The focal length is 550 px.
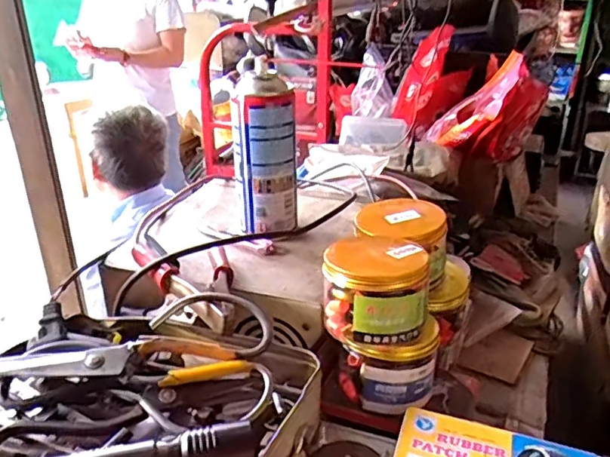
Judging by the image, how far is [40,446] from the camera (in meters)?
0.38

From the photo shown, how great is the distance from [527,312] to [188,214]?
0.46 m

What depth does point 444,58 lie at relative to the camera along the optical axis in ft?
3.45

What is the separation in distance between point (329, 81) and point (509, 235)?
1.448 feet

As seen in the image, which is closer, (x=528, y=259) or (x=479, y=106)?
(x=528, y=259)

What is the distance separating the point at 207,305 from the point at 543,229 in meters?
0.78

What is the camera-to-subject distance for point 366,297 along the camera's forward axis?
41.9 cm

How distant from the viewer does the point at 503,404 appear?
0.63 m

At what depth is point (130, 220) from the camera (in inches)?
50.34

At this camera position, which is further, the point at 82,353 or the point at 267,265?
the point at 267,265

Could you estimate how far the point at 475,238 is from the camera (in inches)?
35.99

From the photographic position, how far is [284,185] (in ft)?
1.87

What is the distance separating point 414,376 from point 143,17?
1990 mm

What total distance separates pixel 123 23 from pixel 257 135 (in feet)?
6.09

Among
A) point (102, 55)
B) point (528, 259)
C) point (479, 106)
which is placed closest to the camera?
point (528, 259)

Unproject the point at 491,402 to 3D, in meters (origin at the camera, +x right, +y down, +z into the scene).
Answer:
(0.211, 0.197, 0.628)

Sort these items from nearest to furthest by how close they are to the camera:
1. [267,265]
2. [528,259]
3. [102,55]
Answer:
[267,265], [528,259], [102,55]

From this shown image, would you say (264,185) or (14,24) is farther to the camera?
(264,185)

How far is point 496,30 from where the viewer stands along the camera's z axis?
1.05 metres

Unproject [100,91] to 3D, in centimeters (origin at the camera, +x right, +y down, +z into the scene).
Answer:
(-81.5, -54.7, 221.3)

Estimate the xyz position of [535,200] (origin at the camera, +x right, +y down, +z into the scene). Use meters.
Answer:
(0.461, -0.055, 1.108)

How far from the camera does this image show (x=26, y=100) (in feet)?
1.43

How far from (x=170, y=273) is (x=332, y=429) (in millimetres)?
187
